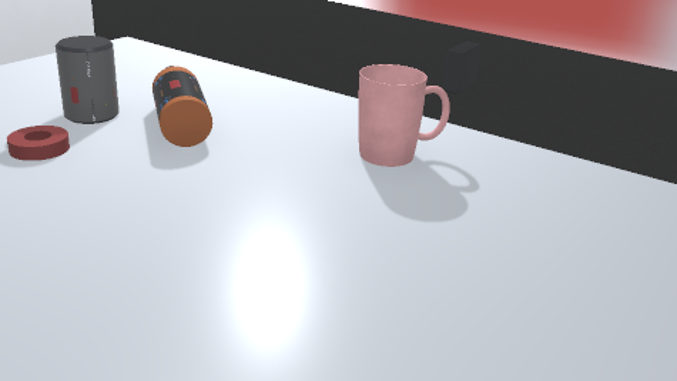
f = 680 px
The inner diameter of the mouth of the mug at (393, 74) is 8.7 centimeters.
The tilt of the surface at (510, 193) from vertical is 90 degrees.
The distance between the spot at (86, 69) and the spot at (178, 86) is 12.6 centimeters.
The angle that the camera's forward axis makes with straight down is 62 degrees.
